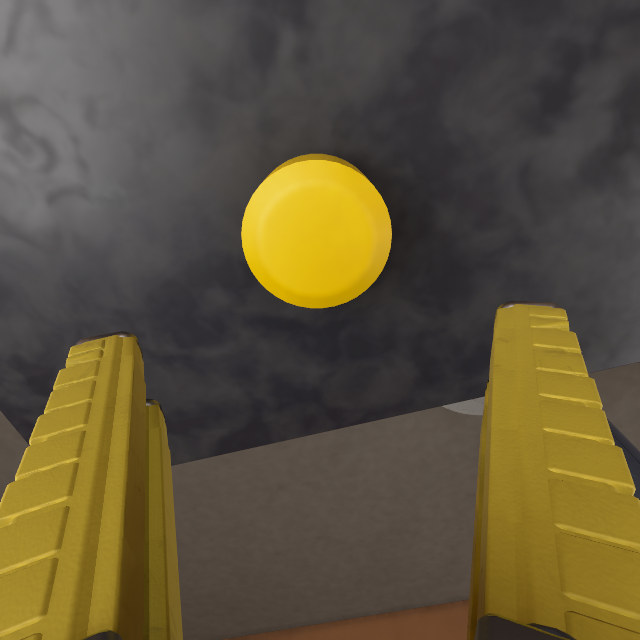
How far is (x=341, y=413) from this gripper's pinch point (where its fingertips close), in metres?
0.25

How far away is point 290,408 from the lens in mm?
381

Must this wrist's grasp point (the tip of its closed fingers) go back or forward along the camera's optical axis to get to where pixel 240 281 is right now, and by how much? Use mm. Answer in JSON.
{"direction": "forward", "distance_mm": 175}

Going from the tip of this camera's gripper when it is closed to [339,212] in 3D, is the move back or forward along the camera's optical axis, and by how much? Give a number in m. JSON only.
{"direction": "forward", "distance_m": 0.089}

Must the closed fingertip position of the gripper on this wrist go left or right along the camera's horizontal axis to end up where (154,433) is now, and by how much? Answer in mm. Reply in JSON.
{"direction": "left", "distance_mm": 56}

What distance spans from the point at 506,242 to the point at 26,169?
362 mm

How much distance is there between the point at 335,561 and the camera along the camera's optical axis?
1717 mm

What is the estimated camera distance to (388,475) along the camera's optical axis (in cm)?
147.9

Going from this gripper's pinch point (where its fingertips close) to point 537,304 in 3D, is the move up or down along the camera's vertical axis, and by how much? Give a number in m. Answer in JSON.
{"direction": "up", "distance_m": 0.022}

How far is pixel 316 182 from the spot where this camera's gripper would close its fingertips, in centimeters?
12.8

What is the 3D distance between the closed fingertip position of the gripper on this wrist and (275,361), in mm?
215

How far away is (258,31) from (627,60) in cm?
23.9

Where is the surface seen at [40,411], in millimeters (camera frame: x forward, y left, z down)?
(381, 272, 89)

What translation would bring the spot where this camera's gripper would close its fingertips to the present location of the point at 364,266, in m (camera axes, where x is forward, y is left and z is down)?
(0.105, -0.029, -0.052)

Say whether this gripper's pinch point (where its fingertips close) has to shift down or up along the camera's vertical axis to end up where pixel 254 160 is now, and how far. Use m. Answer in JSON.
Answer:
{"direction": "up", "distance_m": 0.132}

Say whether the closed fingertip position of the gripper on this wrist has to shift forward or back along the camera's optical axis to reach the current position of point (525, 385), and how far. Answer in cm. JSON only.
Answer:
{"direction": "back", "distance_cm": 5.4}

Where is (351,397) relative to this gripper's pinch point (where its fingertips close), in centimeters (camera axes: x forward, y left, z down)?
(23.0, -3.1, 5.7)

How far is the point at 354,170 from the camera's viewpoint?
231 mm

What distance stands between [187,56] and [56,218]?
0.15 metres

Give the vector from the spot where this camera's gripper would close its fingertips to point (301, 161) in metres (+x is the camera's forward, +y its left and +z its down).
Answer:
(0.083, 0.010, -0.110)
